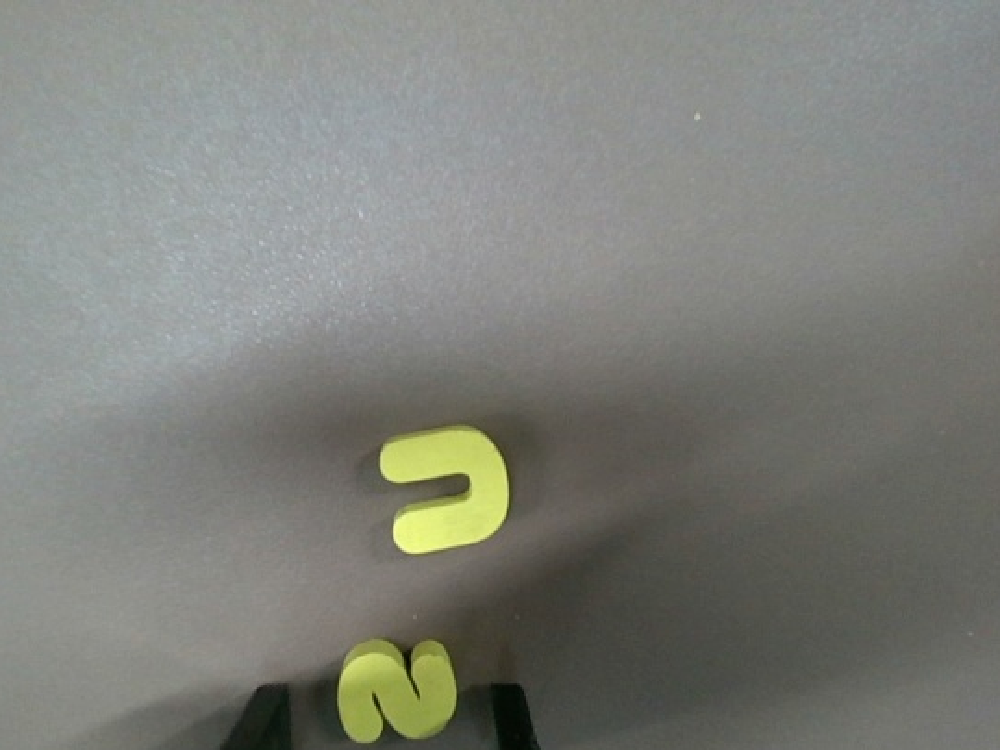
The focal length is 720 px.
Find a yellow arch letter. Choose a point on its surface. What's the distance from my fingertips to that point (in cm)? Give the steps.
Where the fingertips would meet: pixel (388, 723), depth: about 16.4 cm
Yellow arch letter: pixel (376, 680), depth: about 14.8 cm
Forward = object depth - fingertip depth = 14.8 - 16.4 = -1.6 cm
Right of the fingertips: about -0.1 cm
Down from the fingertips: about -1.5 cm
Total distance = sqrt(forward^2 + right^2 + down^2) = sqrt((-1.6)^2 + (-0.1)^2 + (-1.5)^2) = 2.2 cm
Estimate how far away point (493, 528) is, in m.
0.14
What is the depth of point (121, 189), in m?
0.14
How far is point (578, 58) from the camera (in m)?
0.14
